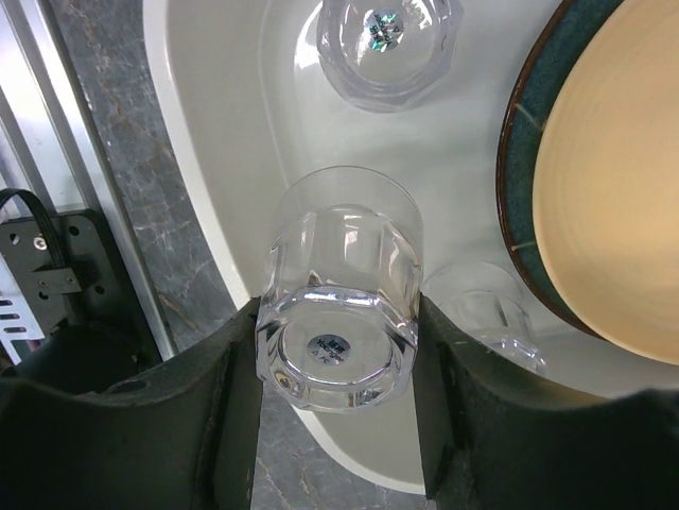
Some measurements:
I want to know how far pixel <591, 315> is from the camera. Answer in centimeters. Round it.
It's roughly 21 centimeters from the lens.
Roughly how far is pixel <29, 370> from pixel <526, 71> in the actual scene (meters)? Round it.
0.29 meters
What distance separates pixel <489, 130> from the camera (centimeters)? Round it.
Its depth is about 21 centimeters.
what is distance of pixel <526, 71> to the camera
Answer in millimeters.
172 millimeters, roughly.
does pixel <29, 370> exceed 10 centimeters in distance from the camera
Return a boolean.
True
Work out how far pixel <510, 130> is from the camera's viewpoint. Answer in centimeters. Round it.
Maybe 18 centimeters.
